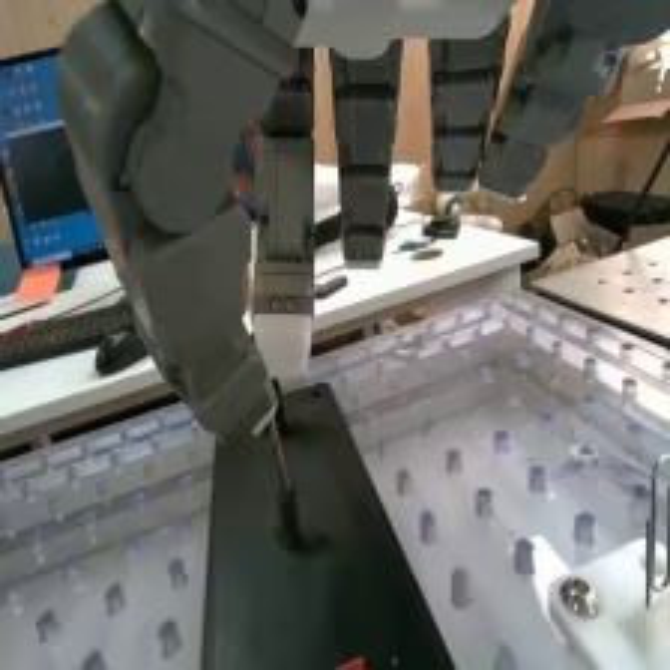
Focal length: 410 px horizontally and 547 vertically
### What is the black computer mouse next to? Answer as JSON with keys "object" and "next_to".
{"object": "black computer mouse", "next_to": "keyboard"}

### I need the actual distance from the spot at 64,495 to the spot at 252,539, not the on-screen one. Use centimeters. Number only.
14.0

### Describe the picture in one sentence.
A grey robotic hand holds a thin object over a flat black panel on a clear surface with holes, with a white desk and computer equipment behind it.

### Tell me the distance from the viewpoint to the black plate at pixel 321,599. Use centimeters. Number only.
13.3

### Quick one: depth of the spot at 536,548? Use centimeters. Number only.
14.2

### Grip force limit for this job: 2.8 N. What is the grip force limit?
The grip force limit is 2.8 N.

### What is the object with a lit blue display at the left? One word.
Monitor

